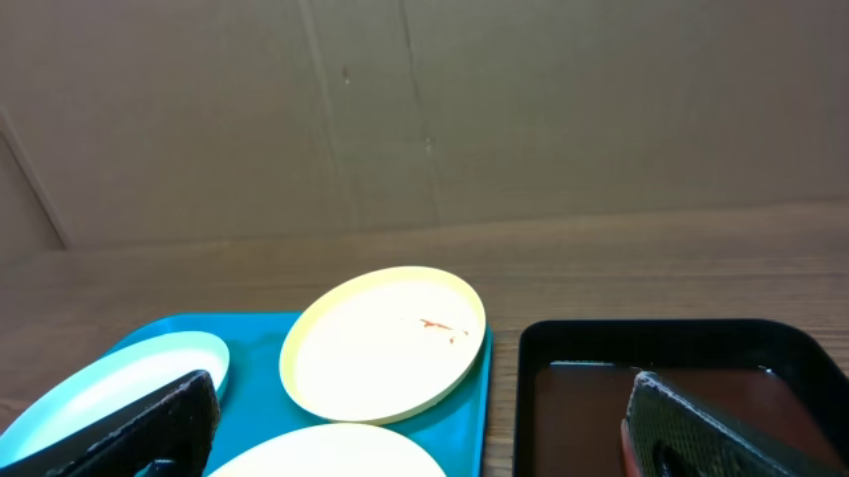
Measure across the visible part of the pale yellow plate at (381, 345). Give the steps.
True size ≈ 18.1 cm
Opposite edges: (283, 379), (483, 313)
Size in the image = sqrt((483 - 283)^2 + (379 - 313)^2) = 211 px
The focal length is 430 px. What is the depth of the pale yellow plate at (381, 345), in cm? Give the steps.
Distance = focal length * true size / size in the image = 430 * 18.1 / 211 = 36.9 cm
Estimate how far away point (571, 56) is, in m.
0.526
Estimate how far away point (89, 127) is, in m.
0.756
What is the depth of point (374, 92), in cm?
60.5
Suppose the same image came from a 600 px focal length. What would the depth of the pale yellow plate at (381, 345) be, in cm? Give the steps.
Distance = focal length * true size / size in the image = 600 * 18.1 / 211 = 51.5 cm
